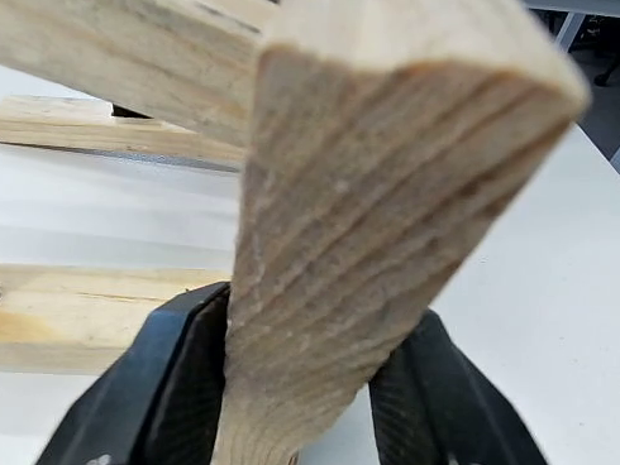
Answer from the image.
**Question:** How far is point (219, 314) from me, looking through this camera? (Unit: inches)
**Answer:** Approx. 3.0in

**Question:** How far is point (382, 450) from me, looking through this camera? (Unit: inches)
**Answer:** Approx. 2.6in

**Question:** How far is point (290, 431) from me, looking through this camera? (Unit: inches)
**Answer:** Approx. 3.5in

